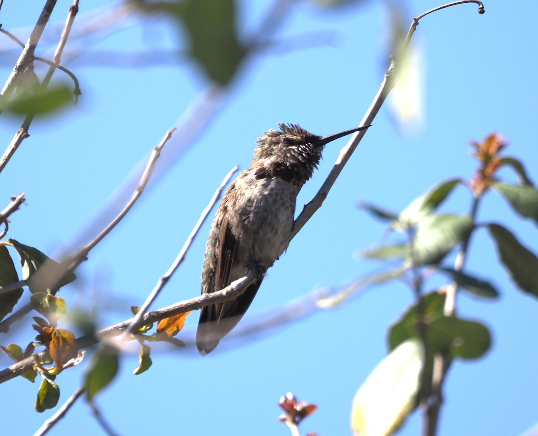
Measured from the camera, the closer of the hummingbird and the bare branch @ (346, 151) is the bare branch.
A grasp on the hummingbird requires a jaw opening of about 2.5 centimeters.
